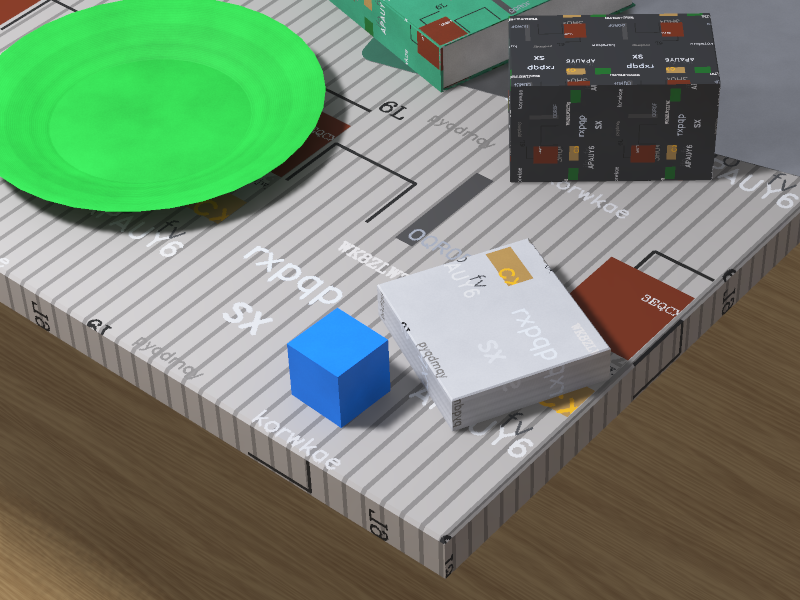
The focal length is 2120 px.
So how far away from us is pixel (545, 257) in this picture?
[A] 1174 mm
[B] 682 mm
A
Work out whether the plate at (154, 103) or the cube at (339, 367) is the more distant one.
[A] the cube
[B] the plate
B
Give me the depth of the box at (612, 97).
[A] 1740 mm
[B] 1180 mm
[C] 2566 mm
B
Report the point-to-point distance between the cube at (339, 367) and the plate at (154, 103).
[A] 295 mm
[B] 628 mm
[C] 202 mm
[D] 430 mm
A
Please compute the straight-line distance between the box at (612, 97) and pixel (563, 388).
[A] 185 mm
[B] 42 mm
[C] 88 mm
A
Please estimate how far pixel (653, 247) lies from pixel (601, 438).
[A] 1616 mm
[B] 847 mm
B
